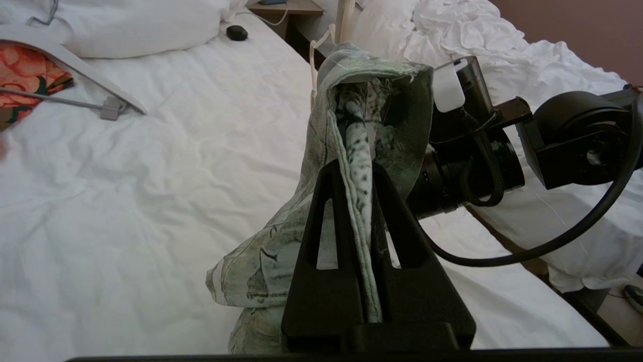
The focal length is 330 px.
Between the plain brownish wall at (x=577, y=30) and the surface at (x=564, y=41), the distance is 3.2 inches.
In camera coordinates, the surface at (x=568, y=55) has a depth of 54.1 inches.
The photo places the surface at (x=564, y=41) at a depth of 57.7 inches.
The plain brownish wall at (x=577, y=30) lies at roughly 57.8 inches from the camera.
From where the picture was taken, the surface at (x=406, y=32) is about 46.1 inches away.
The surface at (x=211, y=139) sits 25.0 inches from the camera.
